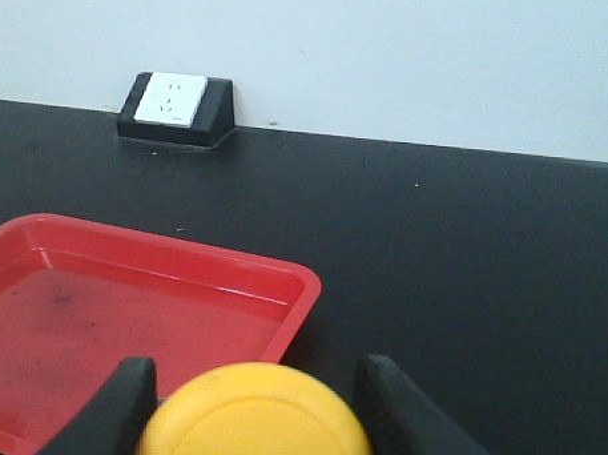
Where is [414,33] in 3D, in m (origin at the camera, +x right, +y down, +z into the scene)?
(0.136, -0.241, 0.842)

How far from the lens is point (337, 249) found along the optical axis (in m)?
0.667

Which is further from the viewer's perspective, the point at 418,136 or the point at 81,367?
the point at 418,136

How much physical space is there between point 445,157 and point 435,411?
797 mm

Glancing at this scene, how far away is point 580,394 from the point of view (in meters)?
0.494

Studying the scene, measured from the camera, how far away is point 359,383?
0.115 metres

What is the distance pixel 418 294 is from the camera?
0.599 metres

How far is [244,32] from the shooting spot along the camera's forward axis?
0.904 m

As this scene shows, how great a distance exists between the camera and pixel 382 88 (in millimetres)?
887

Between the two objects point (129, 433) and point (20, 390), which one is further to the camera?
point (20, 390)

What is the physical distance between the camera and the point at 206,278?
23.56 inches

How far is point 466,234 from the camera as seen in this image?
693 millimetres

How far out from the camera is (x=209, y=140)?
0.893 meters

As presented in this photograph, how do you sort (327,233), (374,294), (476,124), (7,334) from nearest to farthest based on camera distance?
(7,334), (374,294), (327,233), (476,124)

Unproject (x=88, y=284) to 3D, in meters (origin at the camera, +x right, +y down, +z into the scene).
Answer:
(-0.201, 0.053, 0.601)

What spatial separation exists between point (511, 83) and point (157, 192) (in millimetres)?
454

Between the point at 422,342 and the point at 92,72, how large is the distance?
71.2 cm

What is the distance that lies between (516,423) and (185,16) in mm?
697

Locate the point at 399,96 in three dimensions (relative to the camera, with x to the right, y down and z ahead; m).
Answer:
(0.125, -0.173, 0.886)

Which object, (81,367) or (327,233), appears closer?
(81,367)

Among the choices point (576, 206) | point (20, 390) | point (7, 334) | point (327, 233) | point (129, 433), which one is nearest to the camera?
point (129, 433)

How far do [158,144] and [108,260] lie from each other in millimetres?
318

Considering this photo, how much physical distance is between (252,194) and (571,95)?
40.3 centimetres
